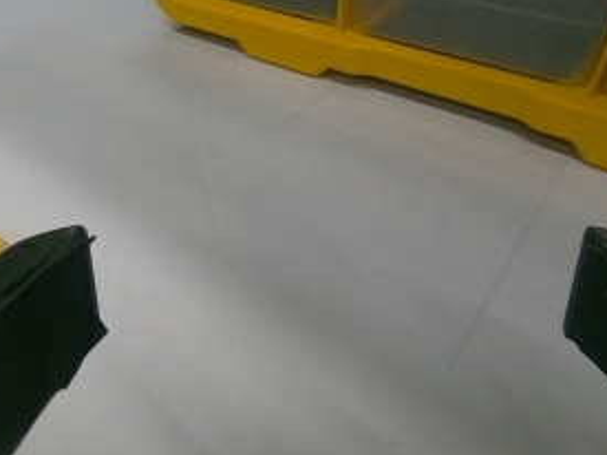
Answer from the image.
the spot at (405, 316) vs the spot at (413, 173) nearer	the spot at (405, 316)
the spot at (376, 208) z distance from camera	19.4 centimeters
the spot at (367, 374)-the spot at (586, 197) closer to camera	the spot at (367, 374)
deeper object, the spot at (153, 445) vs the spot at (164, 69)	the spot at (164, 69)
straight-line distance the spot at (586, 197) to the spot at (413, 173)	6.8 centimeters
